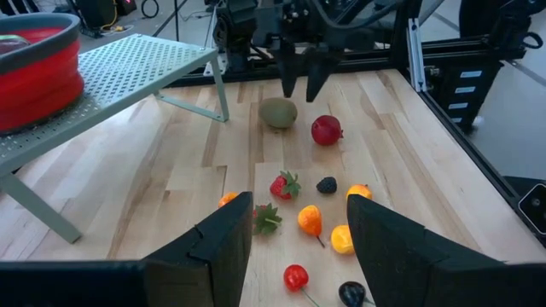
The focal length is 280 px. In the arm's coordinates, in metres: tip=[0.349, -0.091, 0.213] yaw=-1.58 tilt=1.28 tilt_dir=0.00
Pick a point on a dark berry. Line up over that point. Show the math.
Dark berry: at (327, 187)
Where the gripper would land: below the image
Error right in the image ~ 0.051 m
Error up in the image ~ 0.190 m
Image right, in the arm's axes = (cos(yaw), sin(yaw)) = (cos(-1.58), sin(-1.58)) = (-0.009, -1.000)
Image up, in the arm's axes = (-sin(yaw), cos(yaw)) = (1.000, -0.009)
Move = error right * image right + error up * image up = 0.051 * (-0.009, -1.000) + 0.190 * (1.000, -0.009) = (0.190, -0.053) m
Target = tip + move = (0.349, -0.091) + (0.190, -0.053) = (0.539, -0.144) m
Distance to move = sqrt(0.190**2 + (-0.053)**2) = 0.197 m
Lined up before moving (within 0.02 m)? 0.197 >= 0.02, so no
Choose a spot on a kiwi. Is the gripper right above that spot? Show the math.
Kiwi: at (277, 112)
Where the gripper would land: below the image
Error right in the image ~ -0.011 m
Error up in the image ~ 0.342 m
Image right, in the arm's axes = (cos(yaw), sin(yaw)) = (cos(-1.58), sin(-1.58)) = (-0.009, -1.000)
Image up, in the arm's axes = (-sin(yaw), cos(yaw)) = (1.000, -0.009)
Move = error right * image right + error up * image up = -0.011 * (-0.009, -1.000) + 0.342 * (1.000, -0.009) = (0.342, 0.008) m
Target = tip + move = (0.349, -0.091) + (0.342, 0.008) = (0.691, -0.083) m
Distance to move = sqrt(0.342**2 + 0.008**2) = 0.342 m
Lined up (within 0.02 m)? 0.342 >= 0.02, so no
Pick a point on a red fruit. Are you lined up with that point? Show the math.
Red fruit: at (327, 132)
Where the gripper would land: below the image
Error right in the image ~ 0.063 m
Error up in the image ~ 0.285 m
Image right, in the arm's axes = (cos(yaw), sin(yaw)) = (cos(-1.58), sin(-1.58)) = (-0.009, -1.000)
Image up, in the arm's axes = (-sin(yaw), cos(yaw)) = (1.000, -0.009)
Move = error right * image right + error up * image up = 0.063 * (-0.009, -1.000) + 0.285 * (1.000, -0.009) = (0.284, -0.066) m
Target = tip + move = (0.349, -0.091) + (0.284, -0.066) = (0.633, -0.157) m
Distance to move = sqrt(0.284**2 + (-0.066)**2) = 0.292 m
Lined up (within 0.02 m)? 0.292 >= 0.02, so no
